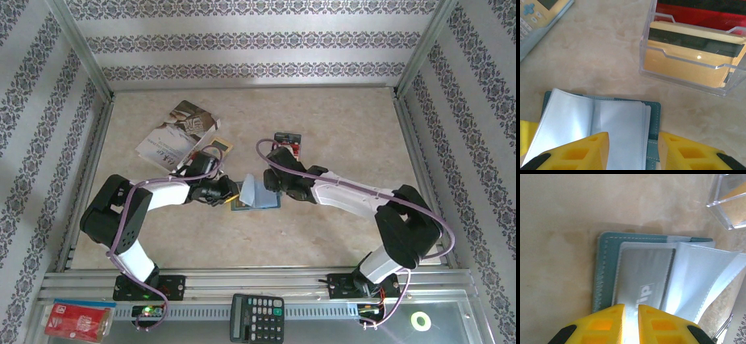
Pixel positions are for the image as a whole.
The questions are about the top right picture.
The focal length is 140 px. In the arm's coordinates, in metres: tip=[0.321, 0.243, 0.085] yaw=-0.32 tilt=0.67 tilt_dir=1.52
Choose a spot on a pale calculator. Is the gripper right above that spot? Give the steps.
Pale calculator: at (537, 17)
Going straight down, the gripper lands at: (645, 128)
Gap right in the picture: about -0.156 m
Gap up in the picture: about 0.156 m
Picture right, in the arm's axes = (cos(yaw), sin(yaw)) = (cos(-0.32), sin(-0.32)) = (0.949, -0.315)
Picture up, in the arm's axes = (-sin(yaw), cos(yaw)) = (0.315, 0.949)
Move = gap right * picture right + gap up * picture up = -0.156 * (0.949, -0.315) + 0.156 * (0.315, 0.949) = (-0.099, 0.197) m
New position = tip + move = (0.321, 0.243) + (-0.099, 0.197) = (0.222, 0.440) m
Length of the move = sqrt((-0.099)^2 + 0.197^2) = 0.220 m
Lined up (within 0.02 m)? 0.220 >= 0.02, so no
